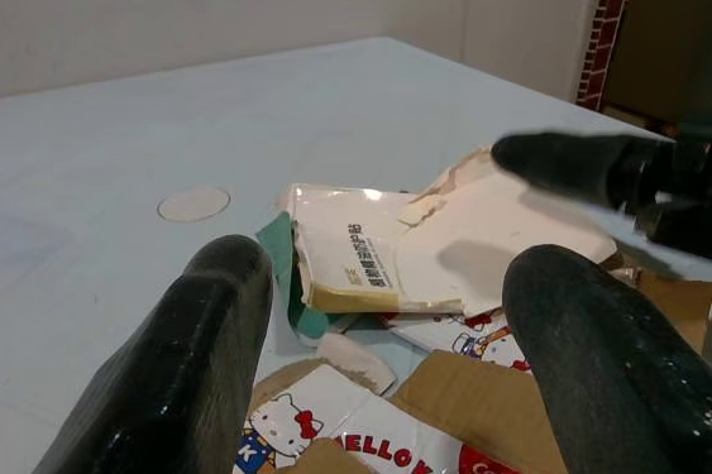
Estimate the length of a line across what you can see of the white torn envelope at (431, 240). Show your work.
Actual span: about 15.3 cm
Edges: (299, 266), (579, 213)
Span in the image = sqrt((579 - 299)^2 + (266 - 213)^2) = 285 px
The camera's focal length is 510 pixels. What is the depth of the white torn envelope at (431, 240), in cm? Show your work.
Distance from the camera = focal length * actual span / span in the image = 510 * 15.3 / 285 = 27.4 cm
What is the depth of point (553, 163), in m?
0.226
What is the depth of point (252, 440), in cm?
18.5
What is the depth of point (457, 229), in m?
0.296
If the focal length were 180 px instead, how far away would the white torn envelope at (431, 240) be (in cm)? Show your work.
Distance from the camera = focal length * actual span / span in the image = 180 * 15.3 / 285 = 9.7 cm
